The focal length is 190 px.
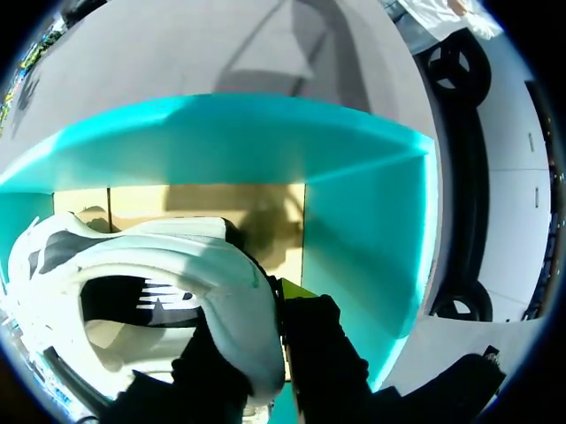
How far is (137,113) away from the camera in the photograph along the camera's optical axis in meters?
0.03

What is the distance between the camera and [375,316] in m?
0.07

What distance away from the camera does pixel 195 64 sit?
0.15 meters

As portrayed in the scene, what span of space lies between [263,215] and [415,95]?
0.34 meters

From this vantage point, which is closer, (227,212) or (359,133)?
(359,133)

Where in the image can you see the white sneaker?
[169,266]

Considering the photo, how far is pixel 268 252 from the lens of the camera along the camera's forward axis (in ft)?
0.58

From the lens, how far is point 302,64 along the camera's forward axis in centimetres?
17.7

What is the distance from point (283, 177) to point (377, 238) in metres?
0.08

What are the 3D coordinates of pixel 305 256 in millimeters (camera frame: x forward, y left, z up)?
(174, -28, -43)

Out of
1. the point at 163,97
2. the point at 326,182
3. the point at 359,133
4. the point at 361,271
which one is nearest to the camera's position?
the point at 359,133

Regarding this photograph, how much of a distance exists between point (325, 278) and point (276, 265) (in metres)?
0.06

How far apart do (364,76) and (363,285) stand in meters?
0.27

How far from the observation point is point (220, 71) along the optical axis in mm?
161

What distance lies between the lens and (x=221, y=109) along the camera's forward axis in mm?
35

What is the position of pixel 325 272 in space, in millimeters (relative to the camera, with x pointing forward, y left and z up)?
(132, -36, -46)

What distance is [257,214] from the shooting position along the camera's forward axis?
0.17 metres

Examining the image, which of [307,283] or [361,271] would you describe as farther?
[307,283]
